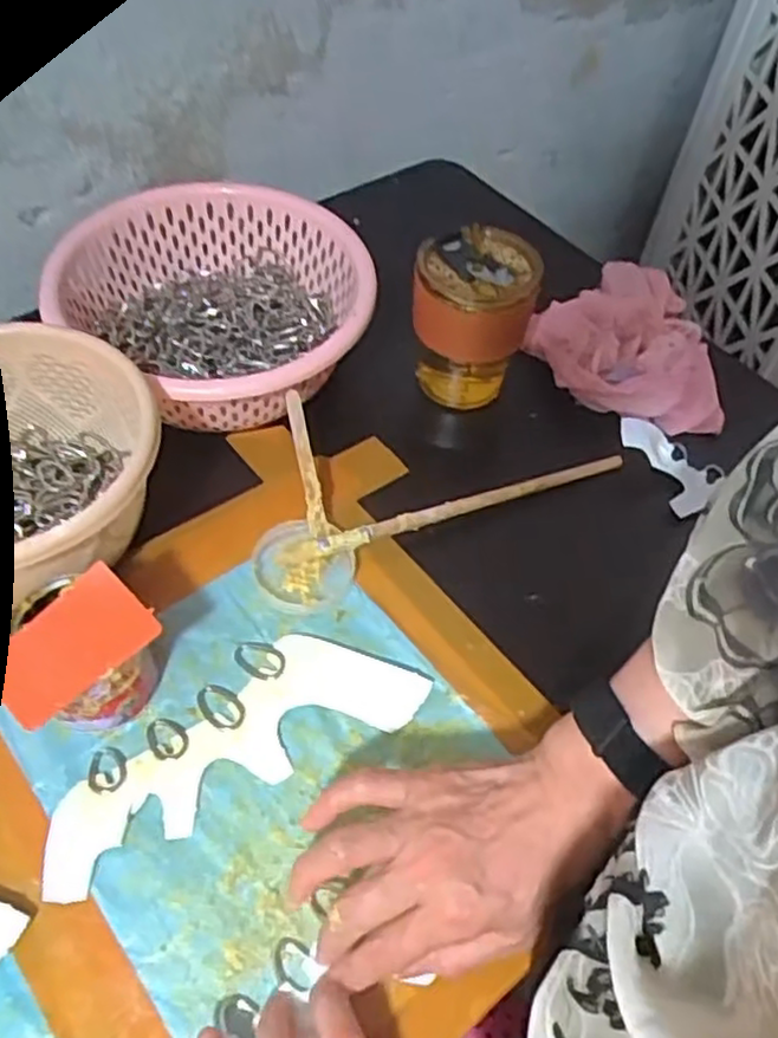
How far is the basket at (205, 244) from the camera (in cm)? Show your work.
Edge pixels: (38, 307), (375, 307)
Real size: about 25.2 cm
Size in the image = 375 - 38 = 337 px
Focal length: about 800 px
Distance from the camera = focal length * real size / size in the image = 800 * 25.2 / 337 = 59.8 cm
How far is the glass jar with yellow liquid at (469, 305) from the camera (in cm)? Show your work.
Edge pixels: (476, 224), (476, 409)
Real size: about 13.6 cm
Size in the image = 409 - 224 = 185 px
Distance from the camera = focal length * real size / size in the image = 800 * 13.6 / 185 = 58.8 cm
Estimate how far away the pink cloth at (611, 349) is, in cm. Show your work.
Edge pixels: (522, 349), (707, 349)
Real size: about 14.8 cm
Size in the image = 707 - 522 = 185 px
Distance from the camera = focal length * real size / size in the image = 800 * 14.8 / 185 = 64.0 cm
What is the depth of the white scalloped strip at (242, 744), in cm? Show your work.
Edge pixels: (42, 894), (433, 681)
Real size: about 25.4 cm
Size in the image = sqrt((433 - 42)^2 + (894 - 681)^2) = 445 px
Distance from the camera = focal length * real size / size in the image = 800 * 25.4 / 445 = 45.7 cm
